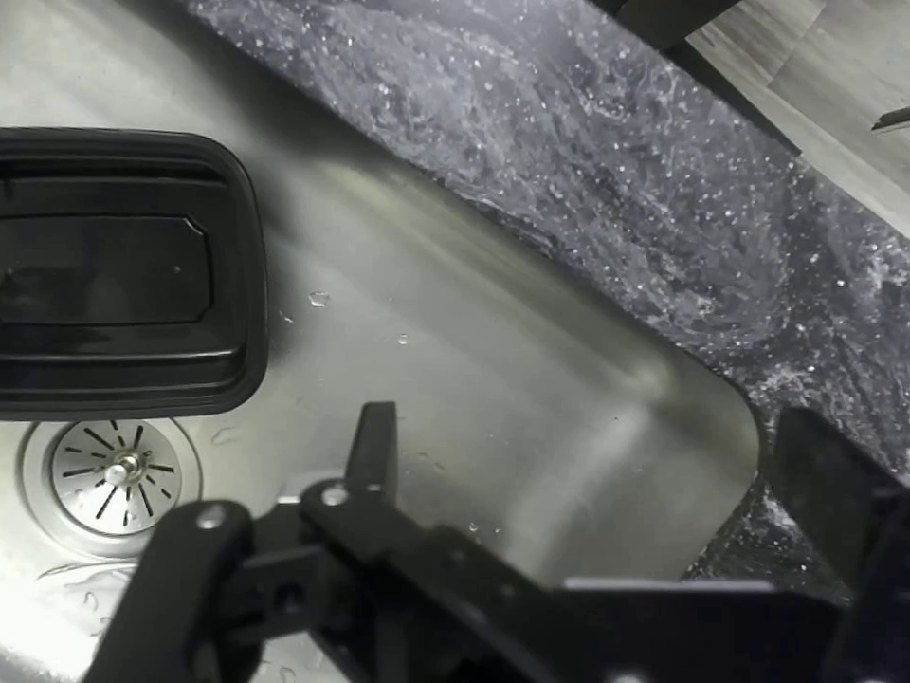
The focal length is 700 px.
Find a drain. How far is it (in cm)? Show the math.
Pixel: (109, 472)
Endpoints: (23, 488), (199, 488)
Size in the image = 199 - 23 = 176 px
Actual size: about 10.6 cm
Distance from the camera = focal length * actual size / size in the image = 700 * 10.6 / 176 = 42.2 cm
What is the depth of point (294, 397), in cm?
43.2
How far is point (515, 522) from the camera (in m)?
0.447
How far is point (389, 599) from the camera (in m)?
0.094
